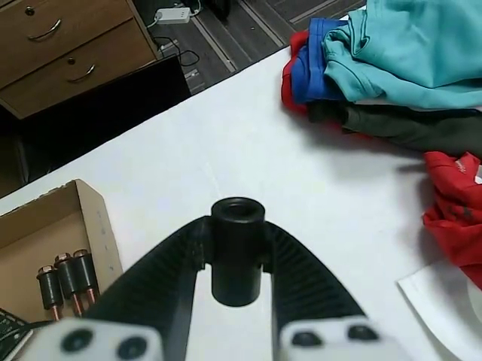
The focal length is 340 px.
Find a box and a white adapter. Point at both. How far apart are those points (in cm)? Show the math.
Box: at (65, 219), depth ≈ 41.2 cm
White adapter: at (175, 15), depth ≈ 163.9 cm
Difference across the image ≈ 85.4 cm
Depth difference = 163.9 - 41.2 = 122.7 cm
Distance = √(difference across the image² + depth difference²) = √(85.4² + 122.7²) = 149.5 cm
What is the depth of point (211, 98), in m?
0.46
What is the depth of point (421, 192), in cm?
34.9
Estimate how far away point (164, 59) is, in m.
1.03
